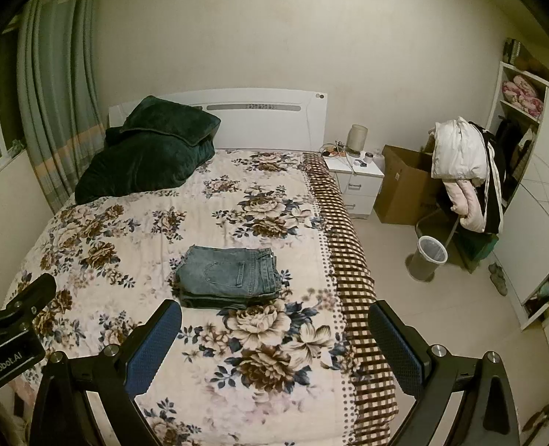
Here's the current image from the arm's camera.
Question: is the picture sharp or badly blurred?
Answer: pretty sharp overall

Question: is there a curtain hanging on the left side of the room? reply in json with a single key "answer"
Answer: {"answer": "yes"}

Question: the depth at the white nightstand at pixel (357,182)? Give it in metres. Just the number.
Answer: 1.62

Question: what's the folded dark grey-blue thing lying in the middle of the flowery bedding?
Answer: it's a folded piece of clothing that looks like a pair of jeans.

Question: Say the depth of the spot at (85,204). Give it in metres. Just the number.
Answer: 1.03

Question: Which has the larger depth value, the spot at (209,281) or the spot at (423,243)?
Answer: spot at (423,243)

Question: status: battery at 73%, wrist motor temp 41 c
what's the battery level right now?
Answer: 73%

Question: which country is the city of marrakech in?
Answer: morocco

